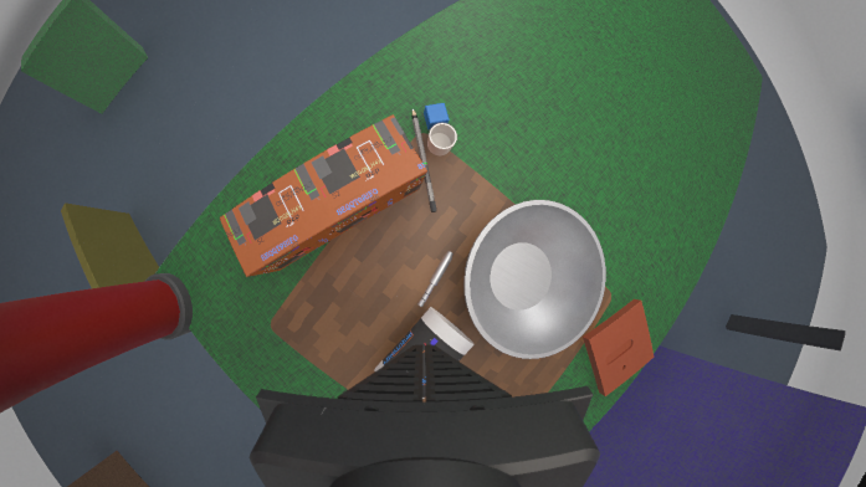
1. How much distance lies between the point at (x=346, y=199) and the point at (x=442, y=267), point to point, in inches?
6
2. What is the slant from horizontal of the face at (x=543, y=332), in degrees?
53
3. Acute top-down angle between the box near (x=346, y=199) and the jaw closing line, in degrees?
29
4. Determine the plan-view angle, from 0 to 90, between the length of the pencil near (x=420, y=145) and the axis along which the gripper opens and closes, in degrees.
80
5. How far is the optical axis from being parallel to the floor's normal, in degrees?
7
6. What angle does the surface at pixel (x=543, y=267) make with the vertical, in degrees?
89
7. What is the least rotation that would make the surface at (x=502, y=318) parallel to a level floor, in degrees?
42
